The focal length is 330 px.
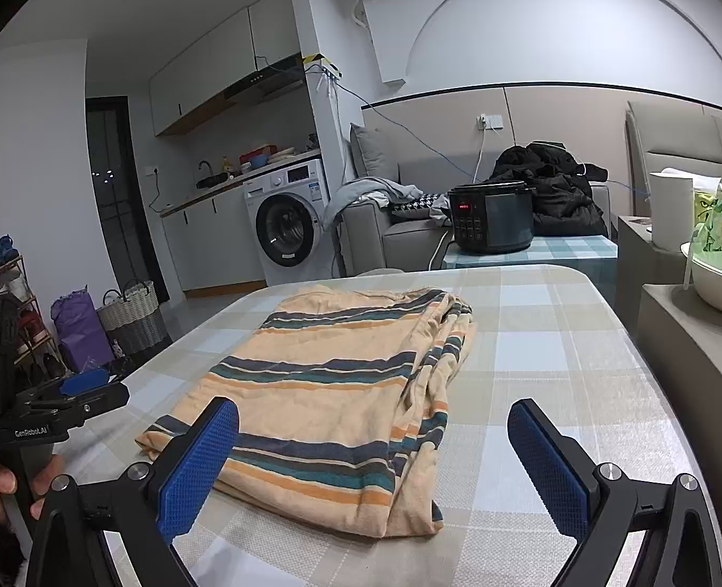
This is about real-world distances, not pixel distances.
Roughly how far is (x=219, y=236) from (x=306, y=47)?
5.363ft

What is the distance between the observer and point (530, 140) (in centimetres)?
204.0

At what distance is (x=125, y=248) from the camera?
2450 millimetres

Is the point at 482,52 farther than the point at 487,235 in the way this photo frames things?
Yes

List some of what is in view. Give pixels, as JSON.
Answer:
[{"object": "grey side cabinet", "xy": [703, 370]}]

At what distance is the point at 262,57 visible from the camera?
6.180ft

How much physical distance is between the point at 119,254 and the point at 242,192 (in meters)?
1.414

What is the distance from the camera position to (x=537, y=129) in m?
1.993

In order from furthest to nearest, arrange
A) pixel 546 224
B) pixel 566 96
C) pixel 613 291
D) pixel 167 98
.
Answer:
pixel 167 98
pixel 566 96
pixel 546 224
pixel 613 291

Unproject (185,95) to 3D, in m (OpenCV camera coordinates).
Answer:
(-1.636, -1.852, 2.264)

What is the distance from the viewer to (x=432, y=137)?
2.222 meters

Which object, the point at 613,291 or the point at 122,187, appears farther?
the point at 122,187

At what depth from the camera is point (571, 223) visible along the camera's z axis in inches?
41.53

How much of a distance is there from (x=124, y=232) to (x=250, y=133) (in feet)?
4.960

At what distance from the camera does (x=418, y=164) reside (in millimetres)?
2263

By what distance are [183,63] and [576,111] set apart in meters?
3.443

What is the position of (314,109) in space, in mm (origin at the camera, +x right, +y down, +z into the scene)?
(-293, -1142, 1766)

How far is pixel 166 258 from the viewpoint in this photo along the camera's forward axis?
2.873 metres
